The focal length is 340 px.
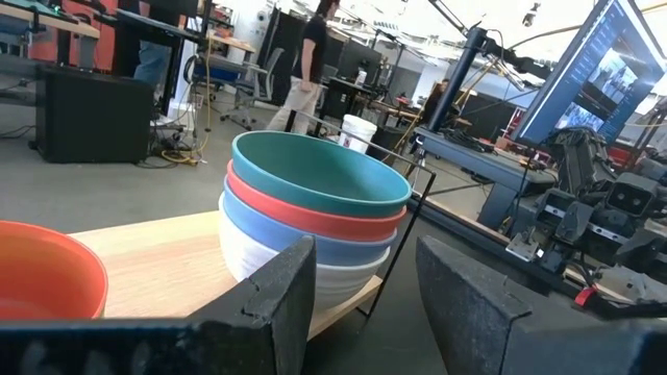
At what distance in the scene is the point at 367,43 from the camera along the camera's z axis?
5.154 metres

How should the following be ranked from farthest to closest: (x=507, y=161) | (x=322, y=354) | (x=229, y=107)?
(x=229, y=107)
(x=507, y=161)
(x=322, y=354)

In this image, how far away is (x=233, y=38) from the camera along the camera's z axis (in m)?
5.110

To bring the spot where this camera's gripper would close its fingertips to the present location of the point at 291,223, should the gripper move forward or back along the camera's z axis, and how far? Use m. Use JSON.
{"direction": "forward", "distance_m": 0.107}

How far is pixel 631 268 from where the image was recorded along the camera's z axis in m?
0.453

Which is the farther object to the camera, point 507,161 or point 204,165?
point 204,165

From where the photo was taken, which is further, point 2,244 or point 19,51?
point 19,51

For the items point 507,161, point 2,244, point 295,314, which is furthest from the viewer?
point 507,161

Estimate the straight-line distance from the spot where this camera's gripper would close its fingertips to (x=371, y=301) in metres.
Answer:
0.318

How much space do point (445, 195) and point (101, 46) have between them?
3.377 metres

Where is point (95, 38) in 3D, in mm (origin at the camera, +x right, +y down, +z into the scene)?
(-1619, -1028, 2241)

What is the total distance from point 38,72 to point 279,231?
2702mm

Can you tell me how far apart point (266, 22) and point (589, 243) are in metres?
5.640

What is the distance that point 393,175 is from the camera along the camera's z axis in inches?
12.07

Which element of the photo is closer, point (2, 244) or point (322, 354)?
point (2, 244)

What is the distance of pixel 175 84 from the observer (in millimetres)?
3254

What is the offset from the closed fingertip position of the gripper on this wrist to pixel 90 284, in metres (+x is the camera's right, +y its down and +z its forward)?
(-0.132, 0.028, 0.056)

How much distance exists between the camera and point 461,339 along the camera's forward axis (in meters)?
0.076

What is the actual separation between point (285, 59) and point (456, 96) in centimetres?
446.0

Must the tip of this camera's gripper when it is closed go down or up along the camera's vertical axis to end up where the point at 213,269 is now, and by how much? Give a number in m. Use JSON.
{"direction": "down", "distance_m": 0.052}

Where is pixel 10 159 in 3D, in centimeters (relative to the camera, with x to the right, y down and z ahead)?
(-197.8, -18.9, 203.1)

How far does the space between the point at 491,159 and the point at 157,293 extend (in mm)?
1079

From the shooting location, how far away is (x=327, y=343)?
0.340 metres

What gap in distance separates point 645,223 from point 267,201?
0.551m

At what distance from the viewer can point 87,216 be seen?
1772mm

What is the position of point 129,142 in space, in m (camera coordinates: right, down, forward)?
(-1.501, -0.355, 2.433)

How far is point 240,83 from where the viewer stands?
4.780 metres
